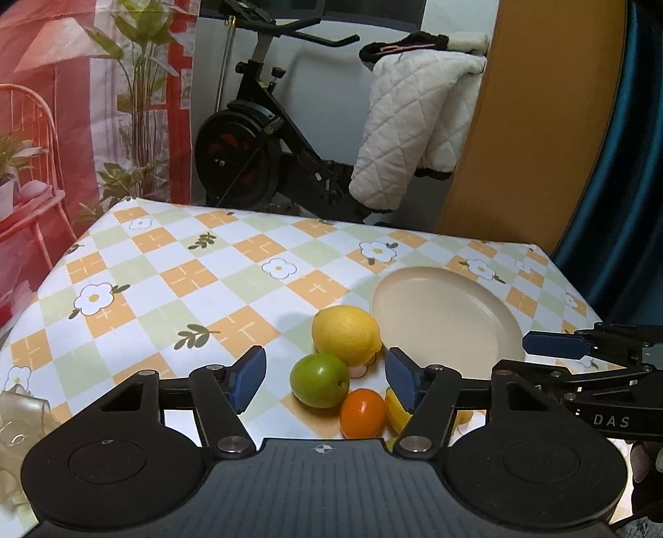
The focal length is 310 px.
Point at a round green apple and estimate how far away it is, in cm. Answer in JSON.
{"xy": [319, 380], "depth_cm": 22.7}
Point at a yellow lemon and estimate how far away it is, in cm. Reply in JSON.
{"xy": [347, 334], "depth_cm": 25.6}
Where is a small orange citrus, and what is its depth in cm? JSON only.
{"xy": [363, 414], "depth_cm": 21.5}
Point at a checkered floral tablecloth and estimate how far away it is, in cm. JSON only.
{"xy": [187, 282], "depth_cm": 34.1}
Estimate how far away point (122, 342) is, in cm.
25.7
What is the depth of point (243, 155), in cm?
115.4
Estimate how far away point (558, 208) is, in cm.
55.2
